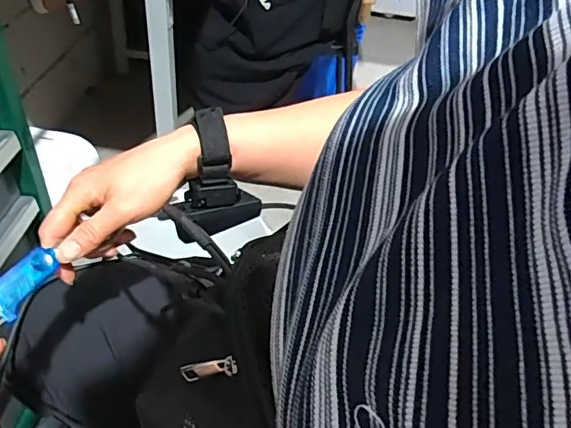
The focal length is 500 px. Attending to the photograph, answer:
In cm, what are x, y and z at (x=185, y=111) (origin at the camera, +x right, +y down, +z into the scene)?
(-27.0, -27.5, 132.3)

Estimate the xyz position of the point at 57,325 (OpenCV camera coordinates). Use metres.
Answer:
(-0.245, 0.120, 0.522)

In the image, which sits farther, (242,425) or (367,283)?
(242,425)

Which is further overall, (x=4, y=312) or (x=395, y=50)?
(x=395, y=50)

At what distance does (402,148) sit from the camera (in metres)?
0.235

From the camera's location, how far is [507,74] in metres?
0.205

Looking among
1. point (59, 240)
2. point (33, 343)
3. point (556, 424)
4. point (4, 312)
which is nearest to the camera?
point (556, 424)

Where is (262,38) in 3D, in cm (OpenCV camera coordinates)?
(-6.0, -44.1, 125.3)

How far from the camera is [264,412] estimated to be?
25.6 cm

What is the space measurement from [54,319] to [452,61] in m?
0.479

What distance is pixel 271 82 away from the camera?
1330mm

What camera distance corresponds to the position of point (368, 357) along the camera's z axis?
164 mm

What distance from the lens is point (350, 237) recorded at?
0.229 meters

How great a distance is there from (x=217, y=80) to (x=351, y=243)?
3.917ft

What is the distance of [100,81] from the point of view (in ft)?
6.167

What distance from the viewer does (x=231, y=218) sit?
40.8 cm

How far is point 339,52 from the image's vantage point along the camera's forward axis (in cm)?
130.9

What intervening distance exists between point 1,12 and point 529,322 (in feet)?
5.212

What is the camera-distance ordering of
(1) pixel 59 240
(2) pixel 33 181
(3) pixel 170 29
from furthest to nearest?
(3) pixel 170 29
(2) pixel 33 181
(1) pixel 59 240

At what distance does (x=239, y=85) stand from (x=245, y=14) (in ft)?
0.637

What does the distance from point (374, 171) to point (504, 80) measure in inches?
2.64

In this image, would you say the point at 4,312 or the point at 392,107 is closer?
the point at 392,107

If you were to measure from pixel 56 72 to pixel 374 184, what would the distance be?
5.451 ft
